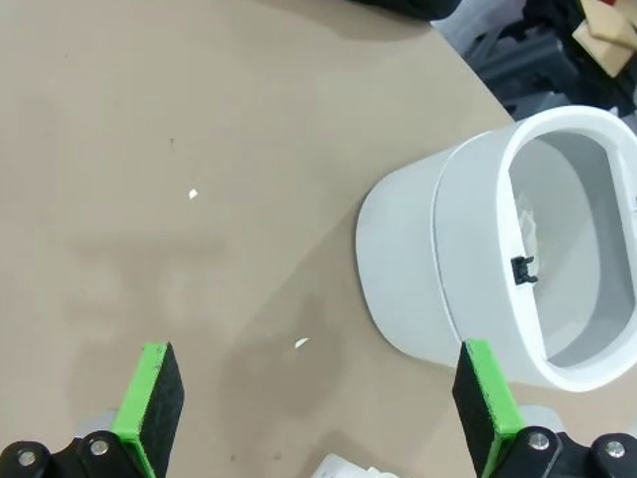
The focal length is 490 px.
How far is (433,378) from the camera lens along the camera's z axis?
319mm

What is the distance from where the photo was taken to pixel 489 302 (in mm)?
195

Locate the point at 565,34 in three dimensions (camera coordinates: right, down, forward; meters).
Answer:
(0.614, -0.520, 1.062)

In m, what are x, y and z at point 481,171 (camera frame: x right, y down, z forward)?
(0.068, -0.028, 0.197)

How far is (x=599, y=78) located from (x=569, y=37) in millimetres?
128

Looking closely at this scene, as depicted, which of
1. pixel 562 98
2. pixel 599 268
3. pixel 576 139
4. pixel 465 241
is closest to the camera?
pixel 465 241

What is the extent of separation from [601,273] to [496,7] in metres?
1.653

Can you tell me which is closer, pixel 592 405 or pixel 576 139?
pixel 576 139

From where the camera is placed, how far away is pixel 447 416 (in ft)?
1.051

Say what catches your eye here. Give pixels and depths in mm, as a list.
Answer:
- open bin [470, 239]: 198 mm

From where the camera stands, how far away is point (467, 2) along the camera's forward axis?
1540 millimetres

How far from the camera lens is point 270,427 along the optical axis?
0.278m

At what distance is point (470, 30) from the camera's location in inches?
60.15

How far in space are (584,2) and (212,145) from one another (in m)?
1.197

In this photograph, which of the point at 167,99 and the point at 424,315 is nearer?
the point at 424,315

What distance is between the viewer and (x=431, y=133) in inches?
13.13

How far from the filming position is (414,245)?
9.42 inches

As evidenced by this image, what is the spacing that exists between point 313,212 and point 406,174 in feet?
0.200
